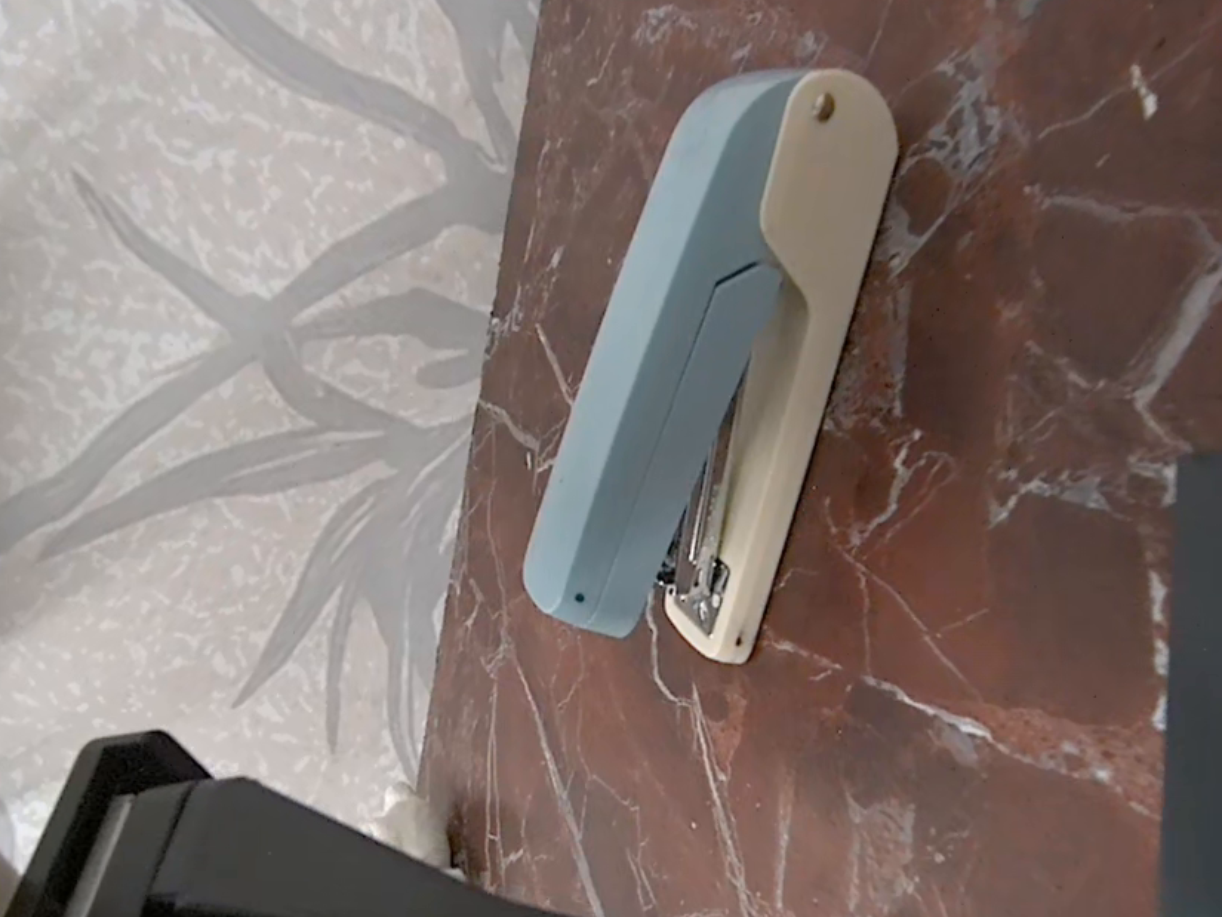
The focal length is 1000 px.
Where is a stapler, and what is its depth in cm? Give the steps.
Position in the image: (736, 289)
Opposite edges: (605, 316), (830, 385)
Size in the image = √((830 − 605)² + (385 − 316)²) = 235 px
Real size ≈ 6.4 cm
Distance = focal length × real size ÷ size in the image = 1000 × 6.4 ÷ 235 = 27.2 cm
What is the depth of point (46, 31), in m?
0.508
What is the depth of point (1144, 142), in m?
0.194
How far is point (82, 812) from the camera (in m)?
0.155
